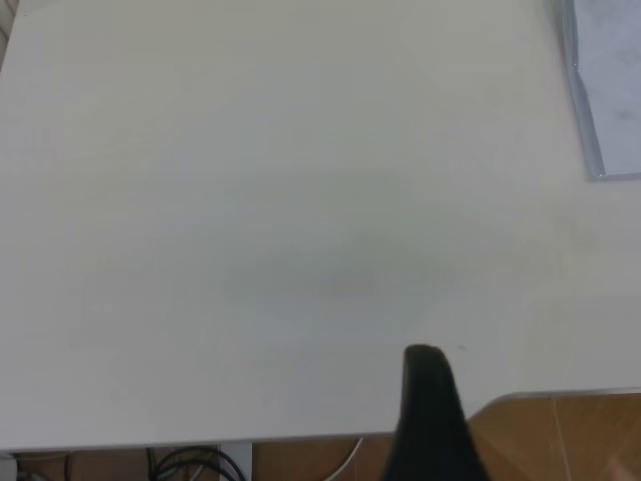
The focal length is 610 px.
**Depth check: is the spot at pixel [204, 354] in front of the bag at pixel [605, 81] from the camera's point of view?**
Yes.

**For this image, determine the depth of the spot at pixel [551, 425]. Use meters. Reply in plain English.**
The range from the camera to the spot at pixel [551, 425] is 1.241 m.

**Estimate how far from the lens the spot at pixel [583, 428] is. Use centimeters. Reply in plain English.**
The spot at pixel [583, 428] lies at roughly 123.6 cm from the camera.

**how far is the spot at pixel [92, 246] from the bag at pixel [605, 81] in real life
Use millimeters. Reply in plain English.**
As the crow flies, the bag at pixel [605, 81] to the spot at pixel [92, 246] is 481 mm.

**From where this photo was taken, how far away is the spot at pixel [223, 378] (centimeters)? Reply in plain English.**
The depth of the spot at pixel [223, 378] is 46.6 cm.

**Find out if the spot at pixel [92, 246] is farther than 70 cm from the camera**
No.

